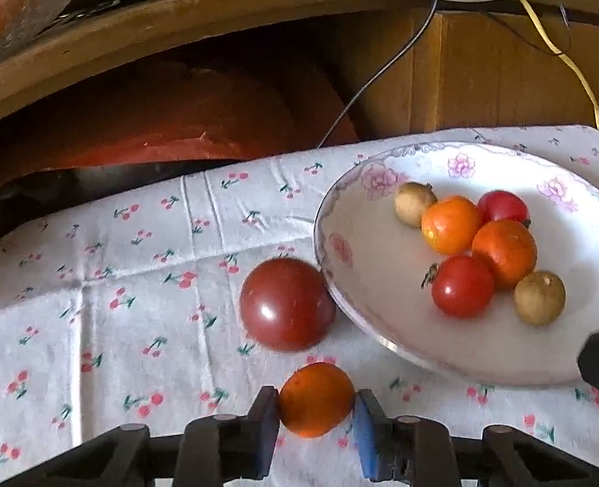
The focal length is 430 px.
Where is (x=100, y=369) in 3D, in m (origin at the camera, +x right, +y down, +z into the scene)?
(-0.098, 0.059, 0.184)

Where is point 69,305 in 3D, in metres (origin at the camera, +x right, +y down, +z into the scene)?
(-0.134, 0.032, 0.218)

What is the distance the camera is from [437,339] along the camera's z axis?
0.173 m

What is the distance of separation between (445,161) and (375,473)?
0.210 m

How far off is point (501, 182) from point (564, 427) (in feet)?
0.531

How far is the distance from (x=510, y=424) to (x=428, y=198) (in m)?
0.127

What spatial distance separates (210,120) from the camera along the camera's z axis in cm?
29.8

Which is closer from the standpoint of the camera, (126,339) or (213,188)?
(126,339)

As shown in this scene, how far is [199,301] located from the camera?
21.5 centimetres

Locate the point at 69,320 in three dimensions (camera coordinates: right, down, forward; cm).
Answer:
(-13.0, 3.9, 21.0)

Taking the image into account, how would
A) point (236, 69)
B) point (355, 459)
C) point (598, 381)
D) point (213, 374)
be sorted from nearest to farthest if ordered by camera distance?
point (598, 381), point (355, 459), point (213, 374), point (236, 69)

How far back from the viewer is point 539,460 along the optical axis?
0.241 ft

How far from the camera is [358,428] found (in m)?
0.129

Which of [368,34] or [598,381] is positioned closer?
[598,381]

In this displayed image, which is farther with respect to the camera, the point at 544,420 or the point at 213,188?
the point at 213,188

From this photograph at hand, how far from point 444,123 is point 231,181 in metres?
0.173

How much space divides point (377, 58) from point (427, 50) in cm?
8.8

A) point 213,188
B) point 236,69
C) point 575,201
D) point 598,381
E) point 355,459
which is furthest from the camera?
point 236,69

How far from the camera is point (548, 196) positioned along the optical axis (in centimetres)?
23.5

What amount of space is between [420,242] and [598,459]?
0.474 feet

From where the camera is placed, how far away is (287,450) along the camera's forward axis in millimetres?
150

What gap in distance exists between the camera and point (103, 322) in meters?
0.207

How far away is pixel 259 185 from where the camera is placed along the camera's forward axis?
0.279 metres
